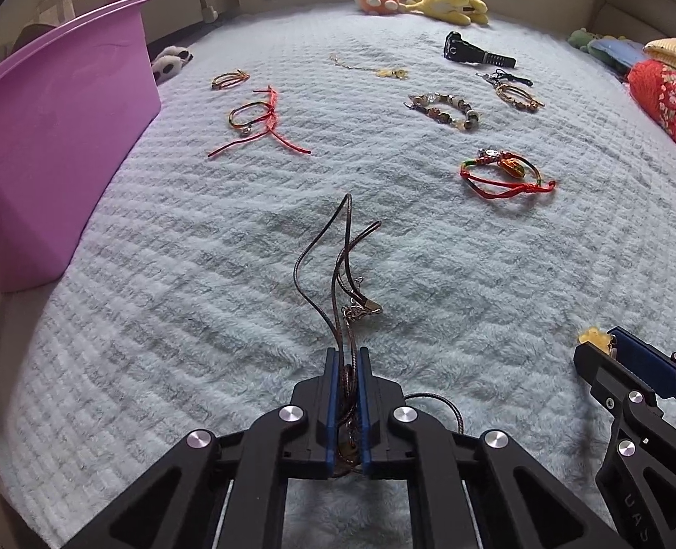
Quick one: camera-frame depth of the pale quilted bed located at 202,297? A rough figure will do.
146 mm.
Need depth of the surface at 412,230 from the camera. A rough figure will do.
Roughly 162 mm.
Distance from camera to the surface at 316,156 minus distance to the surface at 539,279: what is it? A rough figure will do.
The surface at 316,156 is farther by 68 mm.
